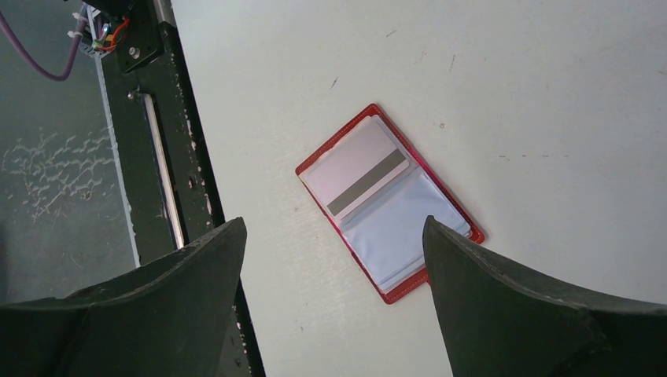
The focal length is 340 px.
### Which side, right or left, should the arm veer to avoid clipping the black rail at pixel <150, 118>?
right

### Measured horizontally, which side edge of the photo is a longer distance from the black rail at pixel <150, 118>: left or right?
right

